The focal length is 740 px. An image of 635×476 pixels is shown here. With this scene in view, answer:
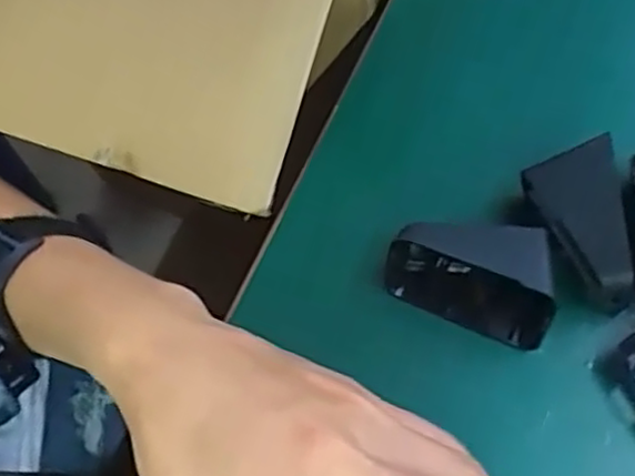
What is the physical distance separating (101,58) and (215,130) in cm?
8.4

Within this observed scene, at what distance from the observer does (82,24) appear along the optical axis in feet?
1.497

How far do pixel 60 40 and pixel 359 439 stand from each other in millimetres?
339

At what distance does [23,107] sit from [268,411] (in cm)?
33.2

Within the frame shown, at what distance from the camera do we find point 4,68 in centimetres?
47.8

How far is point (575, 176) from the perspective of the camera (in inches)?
12.06

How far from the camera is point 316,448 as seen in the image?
0.240 meters

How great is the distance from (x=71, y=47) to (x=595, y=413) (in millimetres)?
368

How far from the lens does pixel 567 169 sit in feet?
1.008

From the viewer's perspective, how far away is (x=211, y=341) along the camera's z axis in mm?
274

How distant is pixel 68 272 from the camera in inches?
11.97

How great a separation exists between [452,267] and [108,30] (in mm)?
268

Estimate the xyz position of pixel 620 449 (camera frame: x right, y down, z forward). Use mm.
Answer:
(122, 84, 299)

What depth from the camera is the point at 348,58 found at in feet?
1.531

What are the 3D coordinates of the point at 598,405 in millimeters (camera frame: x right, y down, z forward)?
(117, 68, 308)

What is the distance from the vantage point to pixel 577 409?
307mm

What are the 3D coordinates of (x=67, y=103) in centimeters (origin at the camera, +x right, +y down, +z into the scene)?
(-16.3, -8.9, 48.6)

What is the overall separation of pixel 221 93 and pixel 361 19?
102mm
